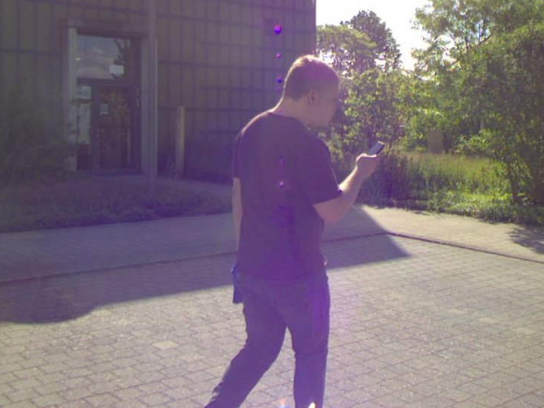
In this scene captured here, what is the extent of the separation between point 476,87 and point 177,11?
10186 millimetres

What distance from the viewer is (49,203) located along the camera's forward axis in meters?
11.7

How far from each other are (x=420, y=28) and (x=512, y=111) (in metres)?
18.6

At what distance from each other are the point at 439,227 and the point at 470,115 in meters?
2.25

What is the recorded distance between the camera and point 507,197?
508 inches

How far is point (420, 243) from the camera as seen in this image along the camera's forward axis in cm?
922

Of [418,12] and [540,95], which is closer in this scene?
[540,95]

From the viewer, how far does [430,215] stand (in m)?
11.5

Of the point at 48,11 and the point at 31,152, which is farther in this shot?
the point at 48,11

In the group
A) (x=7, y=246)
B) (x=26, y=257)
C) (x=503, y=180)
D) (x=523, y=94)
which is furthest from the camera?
(x=503, y=180)

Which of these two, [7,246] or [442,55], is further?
[442,55]

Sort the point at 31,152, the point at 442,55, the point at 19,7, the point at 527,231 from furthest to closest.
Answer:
the point at 442,55 > the point at 19,7 > the point at 31,152 > the point at 527,231

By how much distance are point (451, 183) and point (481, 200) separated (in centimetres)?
202

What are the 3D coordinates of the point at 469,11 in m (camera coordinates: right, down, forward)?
(7.48, -7.03, 27.69)

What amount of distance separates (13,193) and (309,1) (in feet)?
41.3

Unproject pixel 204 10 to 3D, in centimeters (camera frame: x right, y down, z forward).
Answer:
(-184, -508, 1993)

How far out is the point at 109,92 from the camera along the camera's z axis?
20692 mm

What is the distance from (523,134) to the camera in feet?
40.9

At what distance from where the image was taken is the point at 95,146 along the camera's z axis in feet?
59.9

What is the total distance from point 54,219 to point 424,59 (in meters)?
22.0

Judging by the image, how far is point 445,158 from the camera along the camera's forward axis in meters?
17.7

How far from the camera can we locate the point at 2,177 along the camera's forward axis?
1390 cm

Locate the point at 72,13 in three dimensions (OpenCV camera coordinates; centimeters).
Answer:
(-478, -441, 1757)
